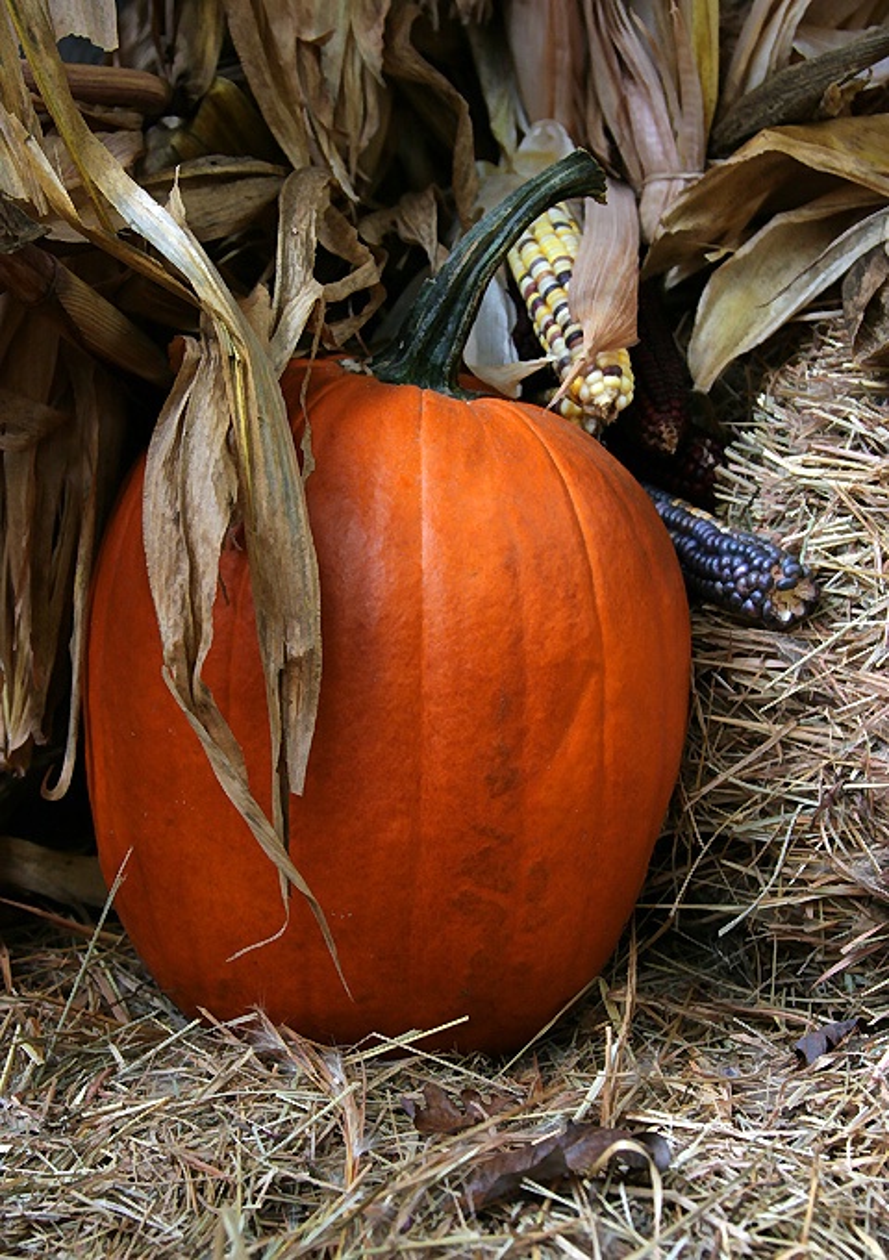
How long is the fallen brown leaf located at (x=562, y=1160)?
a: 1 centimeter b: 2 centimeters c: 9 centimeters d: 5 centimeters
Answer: c: 9 centimeters
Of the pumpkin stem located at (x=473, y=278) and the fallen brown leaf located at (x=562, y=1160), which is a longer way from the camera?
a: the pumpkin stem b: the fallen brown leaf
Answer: a: the pumpkin stem
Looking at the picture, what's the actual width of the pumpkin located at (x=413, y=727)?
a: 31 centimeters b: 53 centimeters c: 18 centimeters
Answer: a: 31 centimeters
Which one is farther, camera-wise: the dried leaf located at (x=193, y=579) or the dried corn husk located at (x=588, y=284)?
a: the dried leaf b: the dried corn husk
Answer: b: the dried corn husk
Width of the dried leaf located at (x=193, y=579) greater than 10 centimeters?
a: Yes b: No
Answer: b: No
